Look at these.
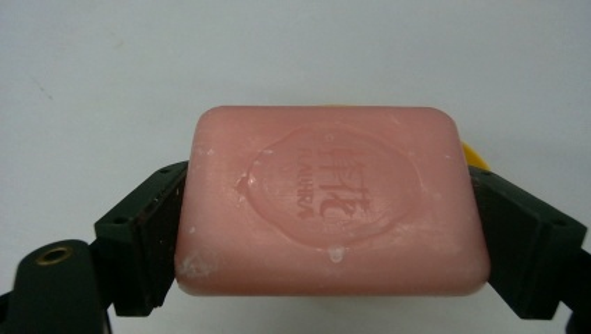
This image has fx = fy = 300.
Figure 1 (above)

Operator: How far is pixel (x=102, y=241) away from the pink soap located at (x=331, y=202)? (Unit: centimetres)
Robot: 5.2
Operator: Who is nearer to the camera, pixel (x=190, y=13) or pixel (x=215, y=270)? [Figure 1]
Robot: pixel (x=215, y=270)
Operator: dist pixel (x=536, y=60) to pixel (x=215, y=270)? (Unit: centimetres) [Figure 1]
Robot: 25.0
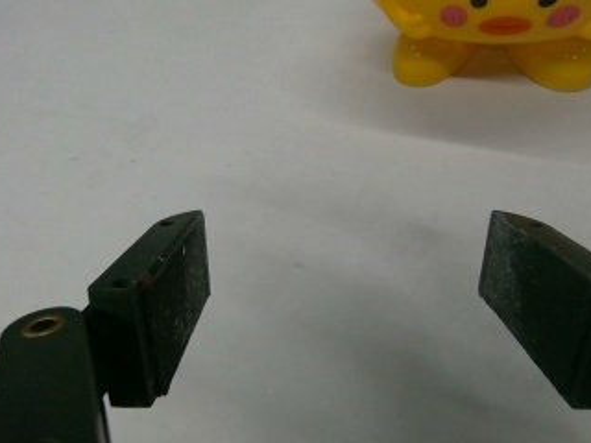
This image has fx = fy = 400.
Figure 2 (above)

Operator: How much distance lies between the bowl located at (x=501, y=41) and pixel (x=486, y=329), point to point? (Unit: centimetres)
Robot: 10.6
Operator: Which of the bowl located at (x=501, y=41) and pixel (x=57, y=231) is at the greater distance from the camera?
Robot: pixel (x=57, y=231)
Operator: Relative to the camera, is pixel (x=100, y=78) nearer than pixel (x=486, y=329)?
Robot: no
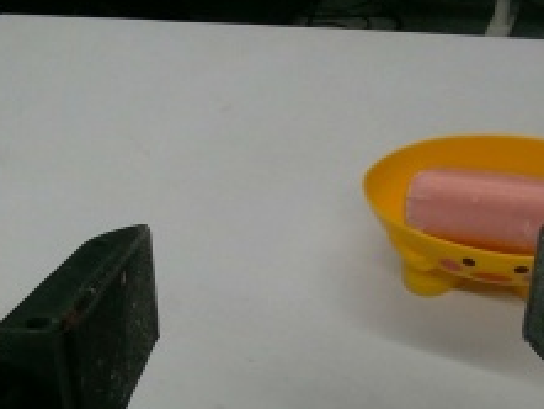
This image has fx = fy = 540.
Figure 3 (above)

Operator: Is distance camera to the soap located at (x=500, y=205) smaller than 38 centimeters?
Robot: yes
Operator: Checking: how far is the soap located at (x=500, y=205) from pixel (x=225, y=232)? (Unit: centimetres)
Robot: 17.2
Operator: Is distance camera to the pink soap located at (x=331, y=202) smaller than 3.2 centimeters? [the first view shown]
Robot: no
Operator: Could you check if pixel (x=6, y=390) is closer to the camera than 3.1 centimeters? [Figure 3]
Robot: no
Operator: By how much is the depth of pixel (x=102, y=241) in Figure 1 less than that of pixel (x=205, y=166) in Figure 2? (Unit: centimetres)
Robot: 12.4
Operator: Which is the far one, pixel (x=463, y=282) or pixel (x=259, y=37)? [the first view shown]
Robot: pixel (x=259, y=37)
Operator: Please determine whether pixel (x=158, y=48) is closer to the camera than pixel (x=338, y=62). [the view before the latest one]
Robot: no
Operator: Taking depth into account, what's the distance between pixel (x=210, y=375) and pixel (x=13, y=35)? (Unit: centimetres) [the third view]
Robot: 49.7
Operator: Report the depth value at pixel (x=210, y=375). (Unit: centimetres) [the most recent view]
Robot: 26.6
